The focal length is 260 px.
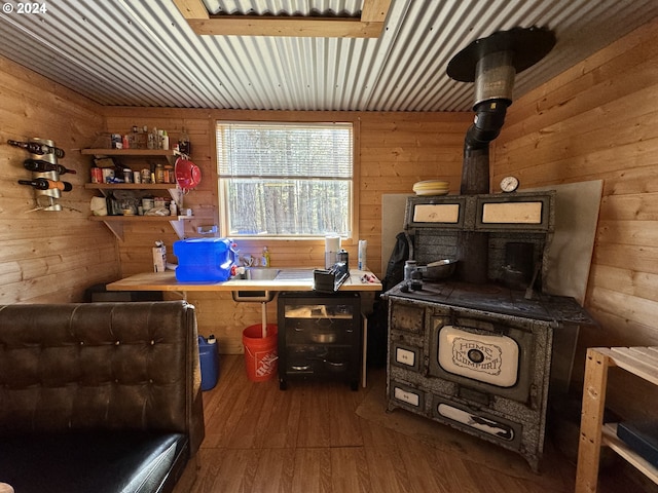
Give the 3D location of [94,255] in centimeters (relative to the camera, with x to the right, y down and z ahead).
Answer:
(-204, 8, 224)

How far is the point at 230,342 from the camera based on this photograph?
105 inches

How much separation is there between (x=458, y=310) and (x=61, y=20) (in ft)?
8.58

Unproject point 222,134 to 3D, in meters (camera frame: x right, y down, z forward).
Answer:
(-1.02, -1.08, 2.47)

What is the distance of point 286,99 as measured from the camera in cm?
223

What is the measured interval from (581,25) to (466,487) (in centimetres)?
249

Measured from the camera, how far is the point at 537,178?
78.9 inches

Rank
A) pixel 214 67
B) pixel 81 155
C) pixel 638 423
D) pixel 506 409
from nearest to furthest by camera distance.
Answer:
pixel 638 423 < pixel 506 409 < pixel 214 67 < pixel 81 155

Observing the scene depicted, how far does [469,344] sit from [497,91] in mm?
1509

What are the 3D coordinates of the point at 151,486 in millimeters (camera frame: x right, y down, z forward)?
(-629, 851, 915)

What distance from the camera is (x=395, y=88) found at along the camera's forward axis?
204 cm

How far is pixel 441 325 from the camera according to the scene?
1571 mm

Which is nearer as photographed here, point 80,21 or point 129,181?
point 80,21

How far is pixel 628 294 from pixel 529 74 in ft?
5.08

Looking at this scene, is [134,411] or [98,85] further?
[98,85]

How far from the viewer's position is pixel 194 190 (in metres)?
2.50

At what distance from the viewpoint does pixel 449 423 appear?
1591 millimetres

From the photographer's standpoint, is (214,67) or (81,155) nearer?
(214,67)

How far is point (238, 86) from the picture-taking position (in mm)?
2008

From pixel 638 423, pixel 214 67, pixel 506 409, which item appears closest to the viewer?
pixel 638 423

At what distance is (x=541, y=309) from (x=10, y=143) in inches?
129

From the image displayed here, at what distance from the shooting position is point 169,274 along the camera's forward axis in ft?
7.81

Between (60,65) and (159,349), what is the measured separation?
203 centimetres
